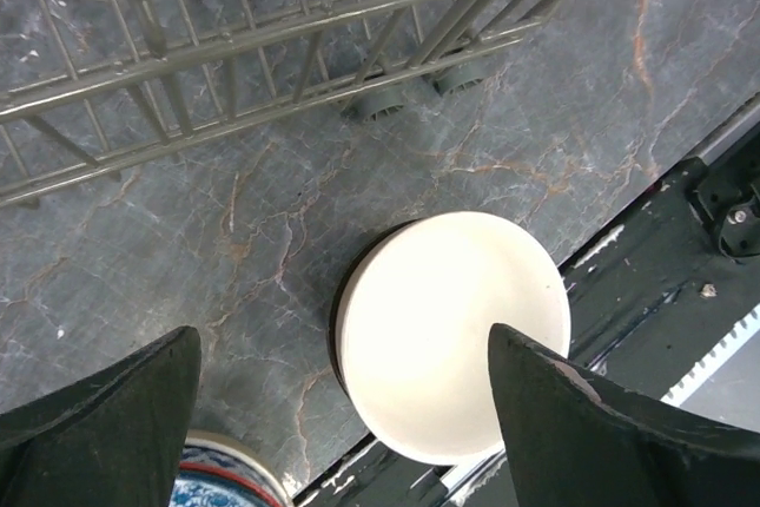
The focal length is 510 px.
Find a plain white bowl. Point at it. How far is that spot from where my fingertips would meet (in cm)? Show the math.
Where the fingertips would meet: at (341, 338), depth: about 14.9 cm
Plain white bowl: at (460, 275), depth: about 24.8 cm
Ahead = object depth - fingertip depth = 24.8 - 14.9 = 9.9 cm
Right of the fingertips: about 5.6 cm
Down from the fingertips: about -1.8 cm
Total distance = sqrt(ahead^2 + right^2 + down^2) = sqrt(9.9^2 + 5.6^2 + (-1.8)^2) = 11.5 cm
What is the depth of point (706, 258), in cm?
35.1
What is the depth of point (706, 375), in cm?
35.4
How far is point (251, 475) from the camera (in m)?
0.222
